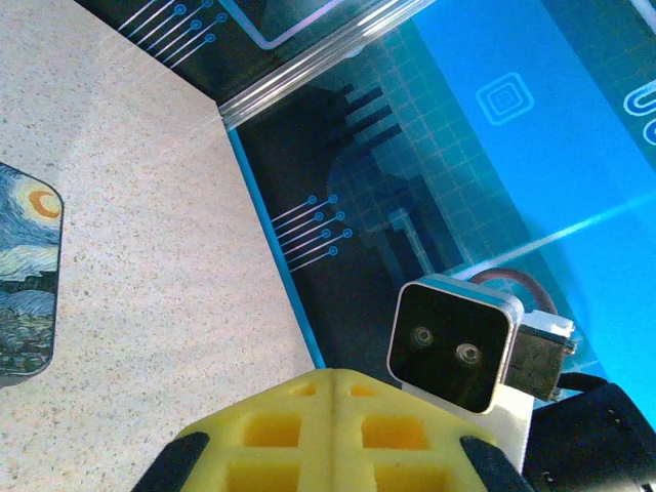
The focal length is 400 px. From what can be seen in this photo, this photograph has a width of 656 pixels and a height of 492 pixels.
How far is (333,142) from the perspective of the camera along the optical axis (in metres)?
0.783

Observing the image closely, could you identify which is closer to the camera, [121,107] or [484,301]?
[484,301]

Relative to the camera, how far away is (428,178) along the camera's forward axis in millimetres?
710

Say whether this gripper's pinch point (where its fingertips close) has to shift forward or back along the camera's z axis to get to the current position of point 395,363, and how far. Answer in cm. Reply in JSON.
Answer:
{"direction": "forward", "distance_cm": 6.8}

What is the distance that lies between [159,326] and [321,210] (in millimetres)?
433

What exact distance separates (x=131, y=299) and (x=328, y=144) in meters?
0.512

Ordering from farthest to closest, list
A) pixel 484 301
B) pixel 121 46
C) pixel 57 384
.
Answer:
pixel 121 46, pixel 57 384, pixel 484 301

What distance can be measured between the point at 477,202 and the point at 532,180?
0.092 metres

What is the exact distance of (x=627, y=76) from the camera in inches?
24.21

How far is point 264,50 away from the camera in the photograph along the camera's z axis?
74.8 centimetres

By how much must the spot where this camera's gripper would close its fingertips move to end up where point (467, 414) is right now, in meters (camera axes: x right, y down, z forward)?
(0.050, 0.028, 0.053)

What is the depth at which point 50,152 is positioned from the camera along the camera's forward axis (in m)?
0.374

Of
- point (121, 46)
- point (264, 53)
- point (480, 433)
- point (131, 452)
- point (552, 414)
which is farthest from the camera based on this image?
point (264, 53)

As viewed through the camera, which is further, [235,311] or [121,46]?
[121,46]

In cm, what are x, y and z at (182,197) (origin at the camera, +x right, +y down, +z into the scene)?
(-19.8, -6.6, 54.4)

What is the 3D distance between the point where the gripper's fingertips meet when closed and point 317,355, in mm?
647

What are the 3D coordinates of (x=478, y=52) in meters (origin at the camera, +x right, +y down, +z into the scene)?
(0.267, -0.342, 0.703)

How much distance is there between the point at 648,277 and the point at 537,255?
0.149 metres

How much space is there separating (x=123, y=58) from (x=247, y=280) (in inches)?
14.33

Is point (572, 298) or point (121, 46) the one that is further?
point (572, 298)

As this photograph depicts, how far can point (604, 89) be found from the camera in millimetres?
625

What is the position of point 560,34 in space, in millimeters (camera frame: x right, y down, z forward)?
(387, -352, 658)

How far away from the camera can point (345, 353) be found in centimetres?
72.2

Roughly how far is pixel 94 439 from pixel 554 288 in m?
0.627

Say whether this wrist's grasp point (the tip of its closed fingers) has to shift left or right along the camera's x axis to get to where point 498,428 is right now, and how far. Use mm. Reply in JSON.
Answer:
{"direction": "right", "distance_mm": 60}

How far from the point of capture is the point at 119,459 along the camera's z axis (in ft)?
0.988

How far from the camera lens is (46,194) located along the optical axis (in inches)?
10.13
